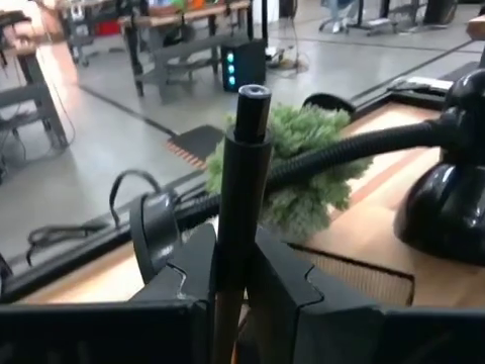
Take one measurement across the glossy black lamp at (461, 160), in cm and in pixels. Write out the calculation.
True size ≈ 15.6 cm
Edge pixels: (461, 79), (461, 261)
Size in the image = 261 − 79 = 182 px
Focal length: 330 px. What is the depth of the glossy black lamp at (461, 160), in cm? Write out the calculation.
Distance from the camera = focal length × true size / size in the image = 330 × 15.6 / 182 = 28.3 cm
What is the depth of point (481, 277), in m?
0.297
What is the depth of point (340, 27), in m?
5.054
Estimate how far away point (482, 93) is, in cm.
26.6
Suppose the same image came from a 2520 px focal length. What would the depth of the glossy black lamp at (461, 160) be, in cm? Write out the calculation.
Distance from the camera = focal length × true size / size in the image = 2520 × 15.6 / 182 = 216.0 cm
